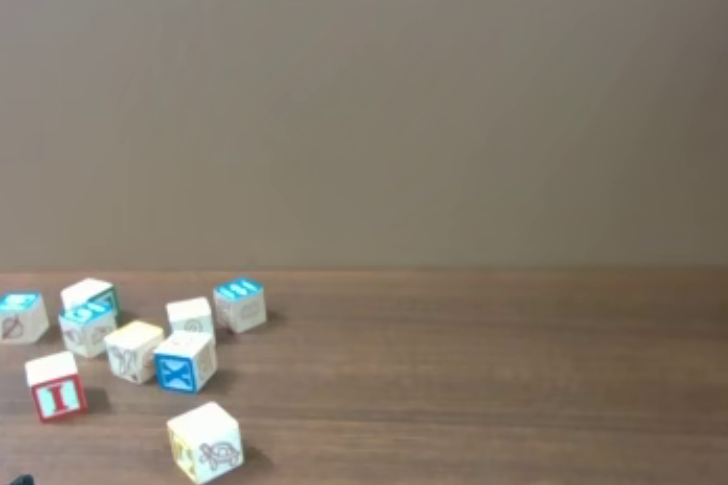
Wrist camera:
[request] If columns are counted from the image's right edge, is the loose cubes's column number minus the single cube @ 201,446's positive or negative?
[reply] Positive.
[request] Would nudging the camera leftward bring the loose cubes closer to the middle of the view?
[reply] Yes.
